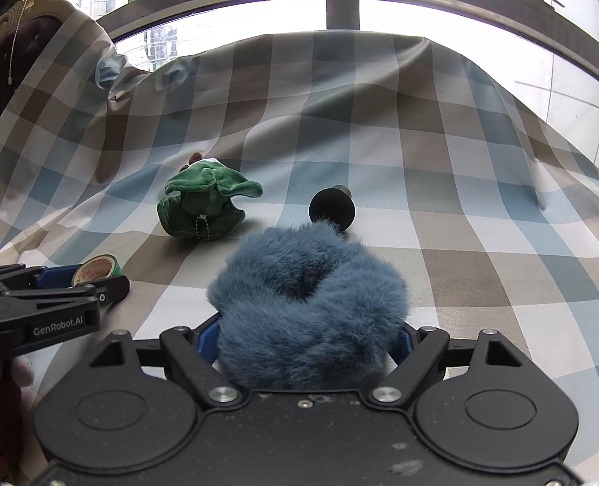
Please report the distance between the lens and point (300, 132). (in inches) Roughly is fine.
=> 12 inches
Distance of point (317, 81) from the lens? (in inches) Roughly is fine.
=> 14 inches
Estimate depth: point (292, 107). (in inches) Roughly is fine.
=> 13 inches
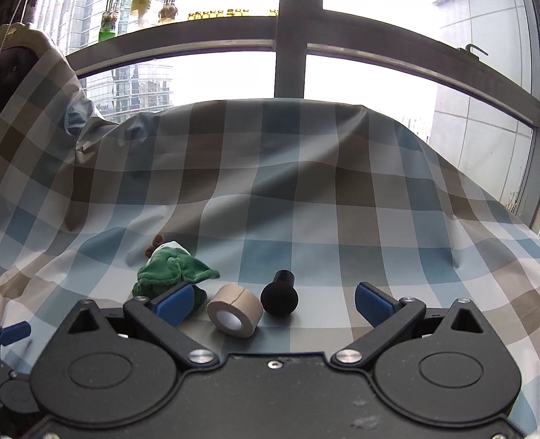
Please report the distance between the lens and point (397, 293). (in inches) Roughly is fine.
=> 11 inches
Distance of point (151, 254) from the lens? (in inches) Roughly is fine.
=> 10 inches
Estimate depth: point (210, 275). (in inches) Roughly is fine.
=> 10 inches
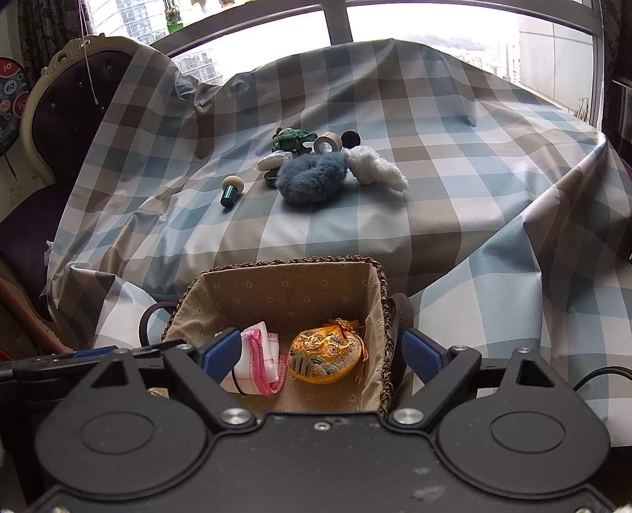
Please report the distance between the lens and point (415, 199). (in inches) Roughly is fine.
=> 15 inches
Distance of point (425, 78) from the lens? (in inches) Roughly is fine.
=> 23 inches
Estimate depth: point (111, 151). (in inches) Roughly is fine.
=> 23 inches
